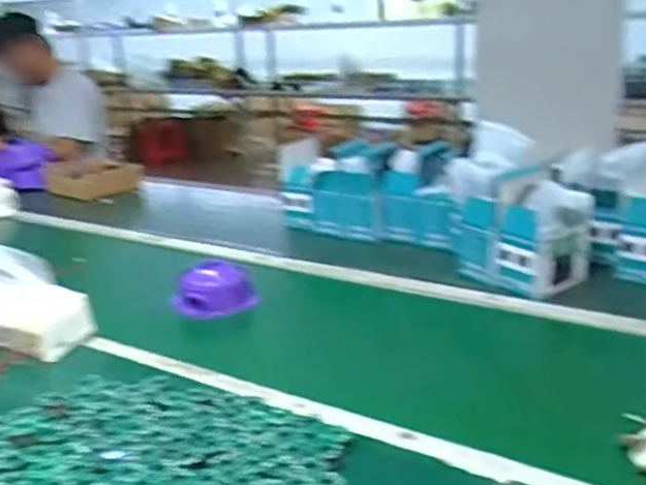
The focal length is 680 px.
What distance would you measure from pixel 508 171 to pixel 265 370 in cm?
59.6

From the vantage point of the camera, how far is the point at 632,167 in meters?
1.339

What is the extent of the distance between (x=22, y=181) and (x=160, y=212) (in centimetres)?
48.1

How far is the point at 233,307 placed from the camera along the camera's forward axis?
120.8cm

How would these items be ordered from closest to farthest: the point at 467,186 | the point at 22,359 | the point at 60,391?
the point at 60,391, the point at 22,359, the point at 467,186

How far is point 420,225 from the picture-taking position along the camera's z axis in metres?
1.432

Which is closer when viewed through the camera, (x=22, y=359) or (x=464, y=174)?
(x=22, y=359)

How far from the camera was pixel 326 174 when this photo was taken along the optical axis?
158.2 centimetres

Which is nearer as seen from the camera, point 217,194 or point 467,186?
point 467,186

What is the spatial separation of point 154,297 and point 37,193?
957mm

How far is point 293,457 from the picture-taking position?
73.6 cm

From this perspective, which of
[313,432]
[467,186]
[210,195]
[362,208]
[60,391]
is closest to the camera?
[313,432]

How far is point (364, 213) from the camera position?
4.976 feet

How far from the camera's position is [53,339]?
3.389 feet

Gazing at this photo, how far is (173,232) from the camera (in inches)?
79.27

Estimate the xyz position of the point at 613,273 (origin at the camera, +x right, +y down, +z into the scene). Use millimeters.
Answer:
(541, 58, 1255)

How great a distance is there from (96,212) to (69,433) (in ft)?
4.501

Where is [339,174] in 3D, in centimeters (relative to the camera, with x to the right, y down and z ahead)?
(3.8, -15.6, 155.2)

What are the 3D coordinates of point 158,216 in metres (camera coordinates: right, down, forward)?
(-0.492, -0.078, 2.055)

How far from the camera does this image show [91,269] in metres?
1.464

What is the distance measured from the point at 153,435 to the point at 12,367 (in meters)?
0.349

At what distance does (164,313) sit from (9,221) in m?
0.790
